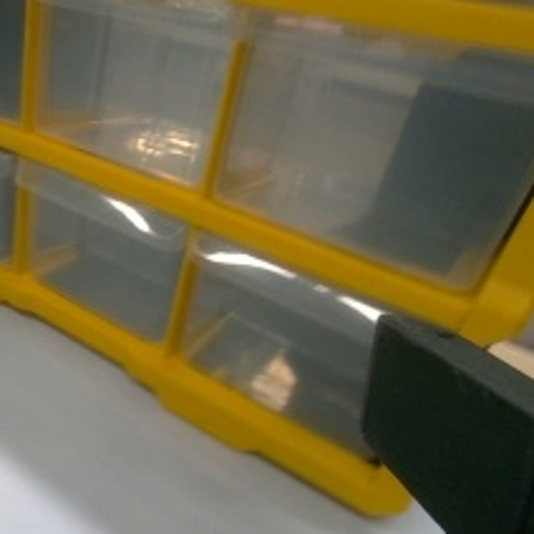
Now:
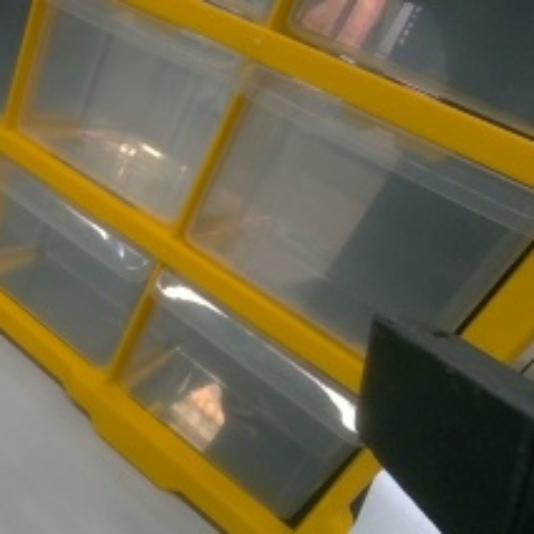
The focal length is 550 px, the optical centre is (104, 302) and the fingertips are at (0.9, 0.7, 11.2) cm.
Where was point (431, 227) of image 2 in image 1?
[467, 135]
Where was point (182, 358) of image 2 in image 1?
[238, 323]
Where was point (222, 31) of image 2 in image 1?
out of view
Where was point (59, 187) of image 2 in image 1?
[84, 176]
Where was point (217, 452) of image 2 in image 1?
[291, 407]
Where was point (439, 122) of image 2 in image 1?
[449, 18]
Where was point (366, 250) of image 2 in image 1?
[407, 176]
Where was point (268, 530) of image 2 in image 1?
[354, 474]
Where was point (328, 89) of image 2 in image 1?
[328, 14]
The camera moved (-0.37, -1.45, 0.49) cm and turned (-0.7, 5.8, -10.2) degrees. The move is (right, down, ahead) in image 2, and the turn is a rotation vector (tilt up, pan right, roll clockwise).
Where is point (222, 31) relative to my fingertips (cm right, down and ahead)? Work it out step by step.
Match in image 1: out of view, so can't triangulate
Depth by eye ≈ 21.9 cm
Right of the camera = (x − centre x) × depth ÷ focal length = (222 − 104) × 21.9 ÷ 550 = 4.7 cm
Down from the camera = (y − centre y) × depth ÷ focal length = (31 − 302) × 21.9 ÷ 550 = -10.8 cm
Offset = (right, down, depth) − fingertips = (4.7, -10.8, 21.9) − (0.9, 0.7, 11.2) = (3.8, -11.5, 10.7) cm
Between the fingers? no
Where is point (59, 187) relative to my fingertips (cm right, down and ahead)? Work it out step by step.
Match in image 1: (84, 176)
Lens distortion: small
Corrected for the turn = (84, 176) rotated by (0.7, -5.8, 10.2) degrees = (52, 162)
Disparity in y = 162 − 187 = -25 px
Pixels from centre = 162 − 302 = -140 px
Depth = (focal length × move down − pixels from centre × move ahead) ÷ disparity = (550 × (-1.45) − (-140) × 0.49) ÷ (-25) = (-797.5 − (-68.6)) ÷ (-25) = -728.9 ÷ (-25) = 29.2 cm
Right of the camera = (x − centre x) × depth ÷ focal length = (59 − 104) × 29.2 ÷ 550 = -2.4 cm
Down from the camera = (y − centre y) × depth ÷ focal length = (187 − 302) × 29.2 ÷ 550 = -6.1 cm
Offset = (right, down, depth) − fingertips = (-2.4, -6.1, 29.2) − (0.9, 0.7, 11.2) = (-3.3, -6.8, 18.0) cm
Between the fingers? no
